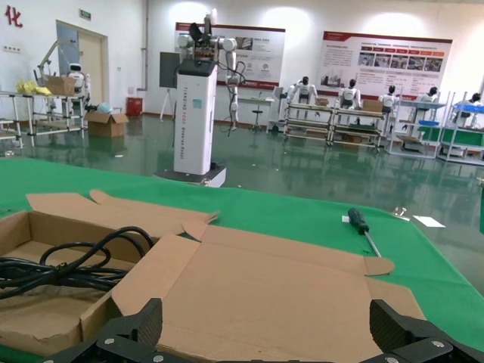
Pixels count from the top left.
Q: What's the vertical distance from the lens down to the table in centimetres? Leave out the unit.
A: 27.2
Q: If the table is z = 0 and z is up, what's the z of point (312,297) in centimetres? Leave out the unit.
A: 5.0
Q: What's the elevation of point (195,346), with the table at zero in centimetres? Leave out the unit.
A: 4.7
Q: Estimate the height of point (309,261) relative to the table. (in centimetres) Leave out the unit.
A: 5.3
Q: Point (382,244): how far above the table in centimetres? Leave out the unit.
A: 0.0
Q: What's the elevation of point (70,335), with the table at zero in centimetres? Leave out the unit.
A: 5.0
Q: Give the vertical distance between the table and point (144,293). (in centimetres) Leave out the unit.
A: 5.7
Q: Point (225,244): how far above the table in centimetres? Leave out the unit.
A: 5.4
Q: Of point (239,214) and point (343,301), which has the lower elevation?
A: point (239,214)
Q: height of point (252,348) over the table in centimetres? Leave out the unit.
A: 4.7
